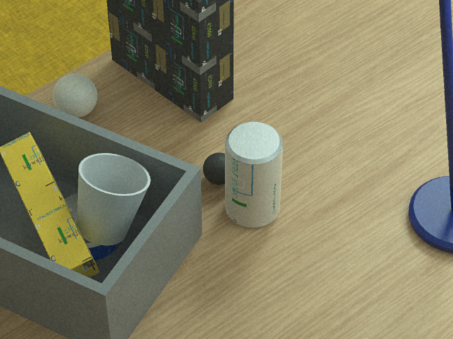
What's the depth to the ball at [215, 168] (meters)? A rough figure will do. Format: JSON
=> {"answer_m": 1.6}
What's the range from the camera to pixel [66, 187] (meters)? A rough figure will do. Format: JSON
=> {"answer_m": 1.6}
depth from camera for the box at [47, 206]
Report lengths in meters. A rough figure will do. Format: JSON
=> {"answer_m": 1.4}
What's the length of the vector from pixel [429, 216] to the cup at [105, 207] (meters)? A rough figure will do. Format: JSON
=> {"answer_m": 0.4}
Pixel [80, 63] vs the cup at [105, 207]: is the first one nearer the camera? Format: JSON
=> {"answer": false}
is the camera less than 0.7 m away from the can at [253, 174]
Format: JSON
=> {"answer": false}
